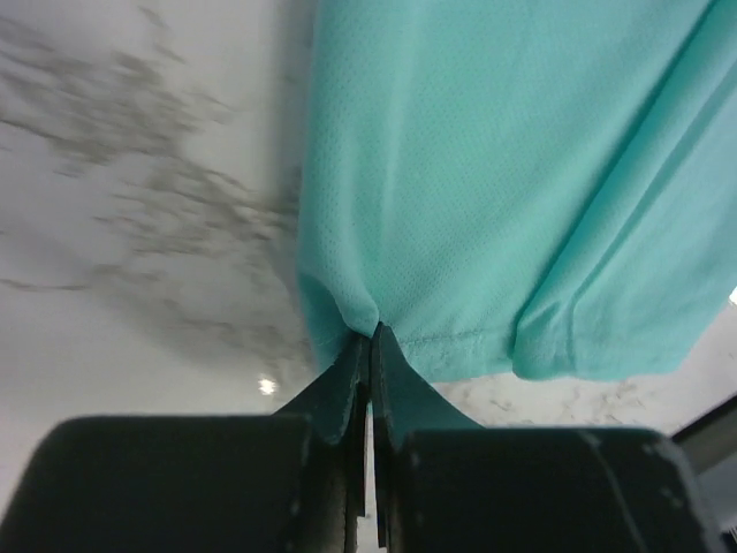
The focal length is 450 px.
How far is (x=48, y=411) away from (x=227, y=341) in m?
0.054

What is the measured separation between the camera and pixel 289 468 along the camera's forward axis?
33mm

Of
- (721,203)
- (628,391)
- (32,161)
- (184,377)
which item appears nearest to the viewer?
(32,161)

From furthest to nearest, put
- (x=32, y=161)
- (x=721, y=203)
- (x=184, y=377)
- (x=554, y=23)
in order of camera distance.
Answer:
(x=721, y=203)
(x=184, y=377)
(x=554, y=23)
(x=32, y=161)

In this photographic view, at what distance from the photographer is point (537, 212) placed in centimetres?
15.4

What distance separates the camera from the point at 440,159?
5.04 inches

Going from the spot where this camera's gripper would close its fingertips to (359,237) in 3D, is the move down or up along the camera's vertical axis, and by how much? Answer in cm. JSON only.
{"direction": "up", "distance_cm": 3.0}

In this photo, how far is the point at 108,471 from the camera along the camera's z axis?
0.103 ft

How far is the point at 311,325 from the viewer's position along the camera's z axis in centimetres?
14.4

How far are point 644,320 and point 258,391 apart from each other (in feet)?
0.604

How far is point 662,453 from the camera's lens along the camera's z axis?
0.032 m

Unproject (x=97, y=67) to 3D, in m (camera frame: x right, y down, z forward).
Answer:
(-0.053, -0.041, 0.086)

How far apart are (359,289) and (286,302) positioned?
0.023m

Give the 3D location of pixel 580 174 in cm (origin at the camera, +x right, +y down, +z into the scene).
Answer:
(6.9, -3.5, 15.1)

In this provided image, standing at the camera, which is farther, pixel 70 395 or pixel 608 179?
pixel 608 179

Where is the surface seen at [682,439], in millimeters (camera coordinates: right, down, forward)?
(253, 133, 368)

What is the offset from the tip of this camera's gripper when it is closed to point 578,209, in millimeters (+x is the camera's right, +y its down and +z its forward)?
(75, -43, 12)

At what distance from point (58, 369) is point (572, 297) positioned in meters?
0.182

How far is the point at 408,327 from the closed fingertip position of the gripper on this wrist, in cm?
1.9

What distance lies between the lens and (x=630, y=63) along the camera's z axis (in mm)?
132

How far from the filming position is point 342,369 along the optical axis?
0.335 ft

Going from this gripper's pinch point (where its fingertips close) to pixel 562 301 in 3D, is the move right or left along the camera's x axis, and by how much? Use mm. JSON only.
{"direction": "right", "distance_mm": 78}

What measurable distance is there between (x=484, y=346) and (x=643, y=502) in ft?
0.519

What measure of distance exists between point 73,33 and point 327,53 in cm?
4.8

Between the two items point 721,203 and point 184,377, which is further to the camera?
point 721,203

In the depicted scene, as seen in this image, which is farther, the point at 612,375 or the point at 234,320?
the point at 612,375

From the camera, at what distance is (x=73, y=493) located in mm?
31
